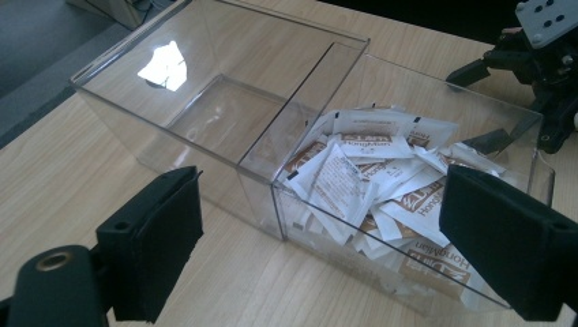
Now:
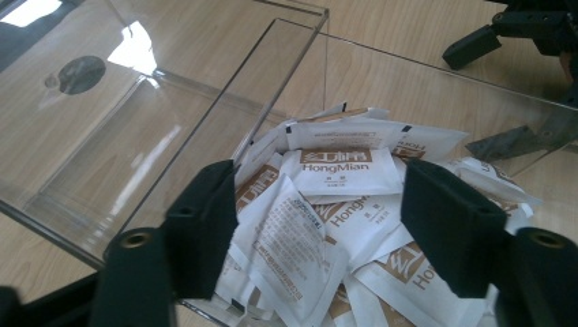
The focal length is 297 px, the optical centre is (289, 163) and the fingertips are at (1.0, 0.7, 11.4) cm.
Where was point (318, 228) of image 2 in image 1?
[357, 174]
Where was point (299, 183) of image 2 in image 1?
[343, 149]
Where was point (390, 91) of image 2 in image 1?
[407, 97]
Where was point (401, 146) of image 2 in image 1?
[412, 135]
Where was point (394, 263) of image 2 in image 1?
[405, 202]
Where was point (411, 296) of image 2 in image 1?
[416, 219]
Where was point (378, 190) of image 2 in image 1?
[396, 156]
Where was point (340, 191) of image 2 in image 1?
[370, 155]
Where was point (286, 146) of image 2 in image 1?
[331, 130]
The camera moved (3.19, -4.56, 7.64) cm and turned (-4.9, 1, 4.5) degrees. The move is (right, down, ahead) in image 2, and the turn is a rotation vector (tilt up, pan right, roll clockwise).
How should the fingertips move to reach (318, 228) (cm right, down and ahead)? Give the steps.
Same point in image 1: (357, 174)
Lens distortion: small
With the camera's turn undone = (357, 174) rotated by (4.9, -1, -4.5) degrees = (351, 143)
Shift in y = 143 - 228 = -85 px
Pixels from centre = 143 - 163 = -20 px
Depth = (focal length · move down - pixels from centre · move ahead) / shift = (297 · (-4.56) - (-20) · 7.64) / (-85) = (-1354.32 - (-152.8)) / (-85) = -1201.52 / (-85) = 14.1 cm
Right of the camera = (x - centre x) · depth / focal length = (318 - 289) · 14.1 / 297 = 1.4 cm
Down from the camera = (y - centre y) · depth / focal length = (228 - 163) · 14.1 / 297 = 3.1 cm
Offset = (right, down, depth) - fingertips = (1.4, 3.1, 14.1) - (1.0, 0.7, 11.4) = (0.4, 2.4, 2.7) cm
Between the fingers? no
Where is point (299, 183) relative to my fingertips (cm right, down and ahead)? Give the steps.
Same point in image 1: (343, 149)
Lens distortion: small
With the camera's turn undone = (343, 149) rotated by (4.9, -1, -4.5) degrees = (336, 119)
Shift in y = 119 - 183 = -64 px
Pixels from centre = 119 - 163 = -44 px
Depth = (focal length · move down - pixels from centre · move ahead) / shift = (297 · (-4.56) - (-44) · 7.64) / (-64) = (-1354.32 - (-336.16)) / (-64) = -1018.16 / (-64) = 15.9 cm
Right of the camera = (x - centre x) · depth / focal length = (299 - 289) · 15.9 / 297 = 0.5 cm
Down from the camera = (y - centre y) · depth / focal length = (183 - 163) · 15.9 / 297 = 1.1 cm
Offset = (right, down, depth) - fingertips = (0.5, 1.1, 15.9) - (1.0, 0.7, 11.4) = (-0.5, 0.4, 4.5) cm
Between the fingers? no
